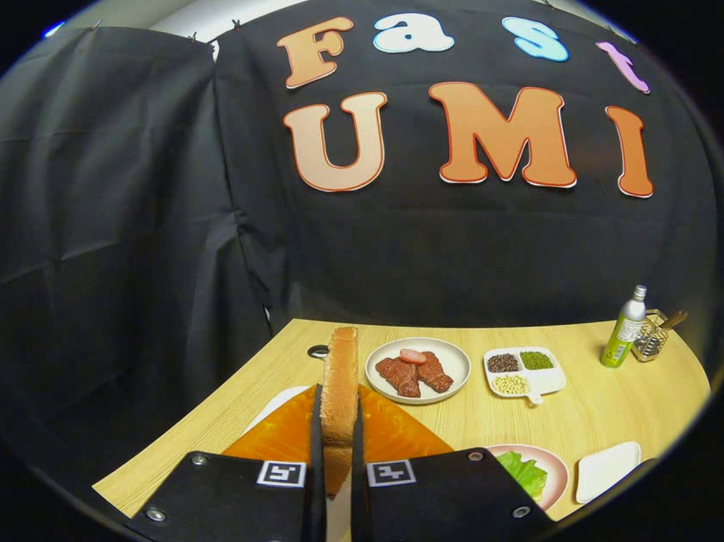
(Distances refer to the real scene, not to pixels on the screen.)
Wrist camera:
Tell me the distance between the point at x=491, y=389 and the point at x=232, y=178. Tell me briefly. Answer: Estimated: 39.8 inches.
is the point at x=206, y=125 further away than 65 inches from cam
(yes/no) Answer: No
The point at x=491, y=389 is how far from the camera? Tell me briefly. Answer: I'd say 17.8 inches.
